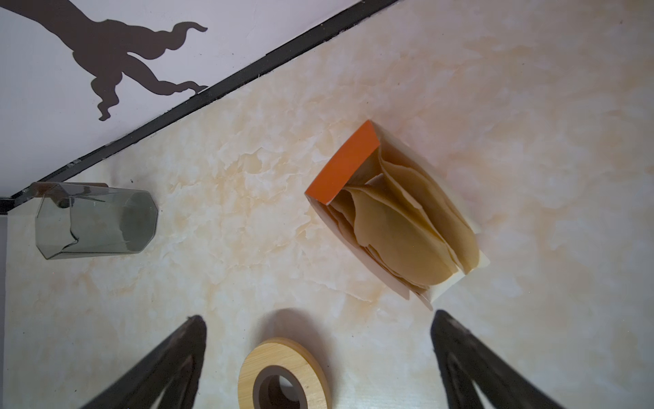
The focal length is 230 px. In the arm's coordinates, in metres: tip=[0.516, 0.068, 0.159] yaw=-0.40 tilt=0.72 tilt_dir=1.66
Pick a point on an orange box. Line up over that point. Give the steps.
Orange box: pixel (371, 137)
Spot straight below the gripper: (370, 271)
Gap right in the image ~ 0.021 m
Gap up in the image ~ 0.083 m
Image right, in the arm's axes = (cos(yaw), sin(yaw)) = (cos(-0.40), sin(-0.40)) = (0.921, -0.389)
Image up, in the arm's axes = (-sin(yaw), cos(yaw)) = (0.389, 0.921)
Move = gap right * image right + gap up * image up = 0.021 * (0.921, -0.389) + 0.083 * (0.389, 0.921) = (0.052, 0.068) m
New position = tip + move = (0.516, 0.068) + (0.052, 0.068) = (0.568, 0.136) m
Distance to move = sqrt(0.052**2 + 0.068**2) = 0.086 m
Already lined up (within 0.02 m)? 0.086 >= 0.02, so no
